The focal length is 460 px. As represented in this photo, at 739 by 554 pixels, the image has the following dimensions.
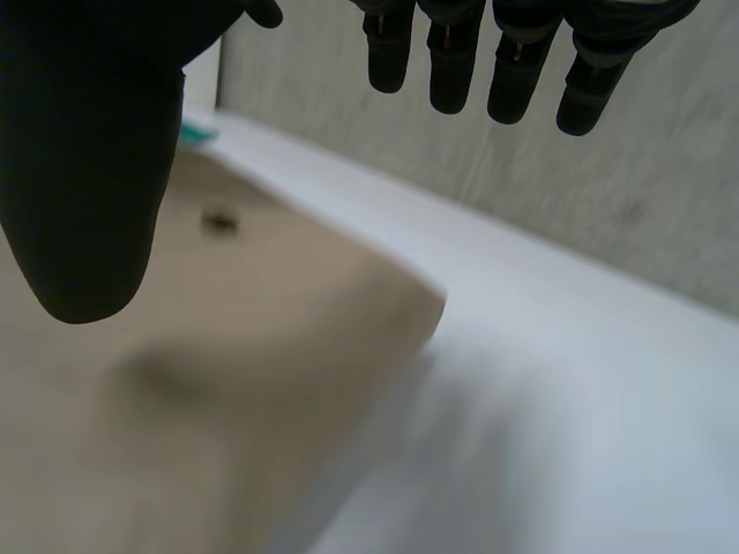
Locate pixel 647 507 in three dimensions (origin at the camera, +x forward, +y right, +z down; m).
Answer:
(0.211, 0.132, 0.109)

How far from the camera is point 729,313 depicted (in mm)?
497

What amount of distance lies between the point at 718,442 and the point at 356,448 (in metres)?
0.228

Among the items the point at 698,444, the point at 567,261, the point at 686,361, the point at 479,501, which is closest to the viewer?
the point at 479,501

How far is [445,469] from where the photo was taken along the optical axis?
0.203 meters

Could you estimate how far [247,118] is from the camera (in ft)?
2.931

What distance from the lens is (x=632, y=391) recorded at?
0.985ft

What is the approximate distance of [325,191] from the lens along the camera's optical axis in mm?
558

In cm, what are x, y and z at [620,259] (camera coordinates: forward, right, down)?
(55.0, 31.0, -1.7)

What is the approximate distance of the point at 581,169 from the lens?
55.5 centimetres

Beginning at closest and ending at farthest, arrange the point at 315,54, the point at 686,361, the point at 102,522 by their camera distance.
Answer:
the point at 102,522 → the point at 686,361 → the point at 315,54

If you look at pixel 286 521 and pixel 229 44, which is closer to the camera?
pixel 286 521

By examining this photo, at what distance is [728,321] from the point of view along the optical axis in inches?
19.04

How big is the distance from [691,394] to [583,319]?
0.095 m

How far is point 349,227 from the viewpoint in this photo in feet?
1.472

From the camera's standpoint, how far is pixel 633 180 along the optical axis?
20.63 inches

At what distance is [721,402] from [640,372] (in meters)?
0.056

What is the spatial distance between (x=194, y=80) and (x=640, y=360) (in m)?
0.864

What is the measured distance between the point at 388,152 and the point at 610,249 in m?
0.348

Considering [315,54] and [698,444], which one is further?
[315,54]

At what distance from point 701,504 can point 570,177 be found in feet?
1.395

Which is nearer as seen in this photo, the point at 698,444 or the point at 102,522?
the point at 102,522

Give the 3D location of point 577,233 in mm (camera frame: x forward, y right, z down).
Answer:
(573, 269, -50)
